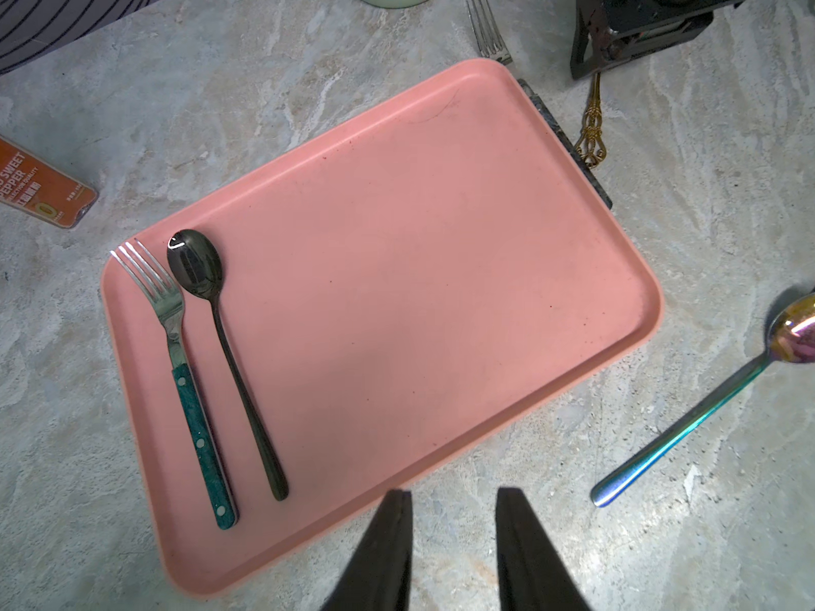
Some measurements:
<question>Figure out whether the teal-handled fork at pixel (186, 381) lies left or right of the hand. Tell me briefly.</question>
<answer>The answer is left.</answer>
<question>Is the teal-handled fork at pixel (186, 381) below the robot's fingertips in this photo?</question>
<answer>No.</answer>
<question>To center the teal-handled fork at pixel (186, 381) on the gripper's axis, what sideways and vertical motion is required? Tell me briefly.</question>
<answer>Shift 0.199 meters left and 0.072 meters down.</answer>
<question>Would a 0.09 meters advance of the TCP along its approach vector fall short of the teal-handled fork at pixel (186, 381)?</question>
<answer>Yes.</answer>
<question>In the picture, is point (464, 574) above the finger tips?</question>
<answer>No.</answer>
